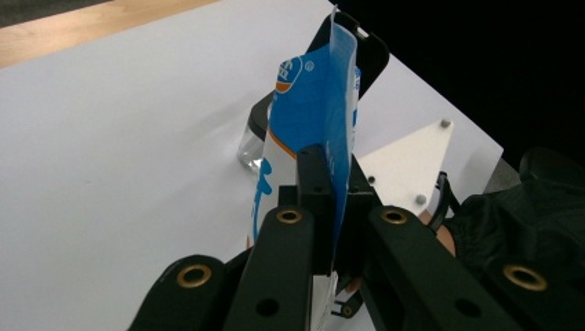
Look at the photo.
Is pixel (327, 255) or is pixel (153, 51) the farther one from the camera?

Pixel (153, 51)

